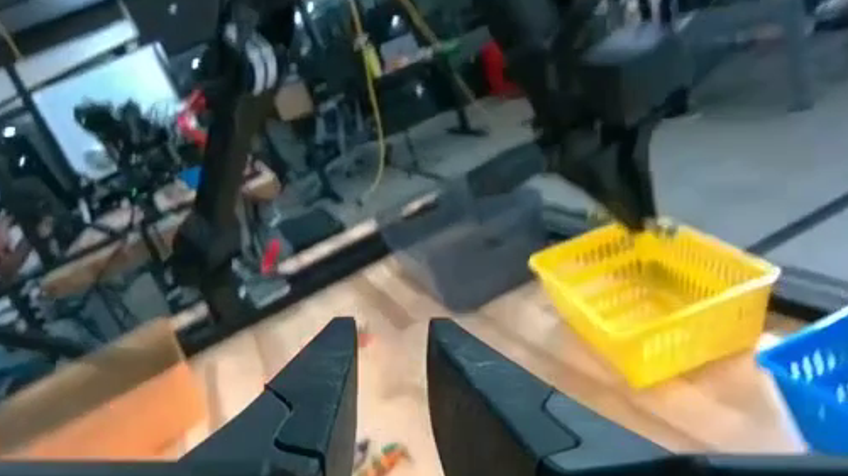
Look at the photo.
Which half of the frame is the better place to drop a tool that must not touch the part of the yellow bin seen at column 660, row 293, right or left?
left
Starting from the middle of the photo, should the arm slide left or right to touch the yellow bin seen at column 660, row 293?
right
